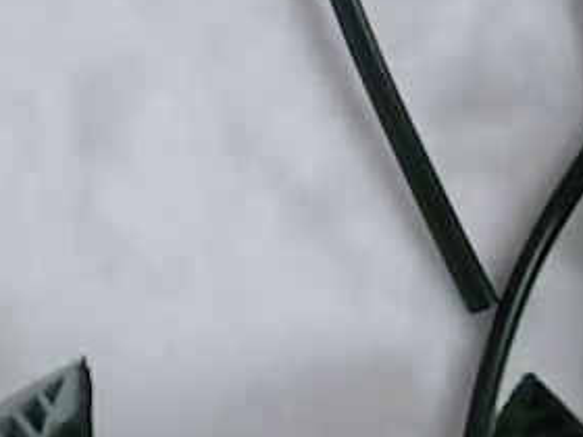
1. How much distance separates the camera from the spot at pixel column 423, row 196?
Approximately 130 millimetres
2. distance from camera to the spot at pixel column 215, row 75?
Approximately 132 millimetres
3. Camera-to-spot at pixel column 96, row 248 range?
Approximately 129 millimetres
4. i need the depth for the spot at pixel column 178, row 292
Approximately 130 millimetres
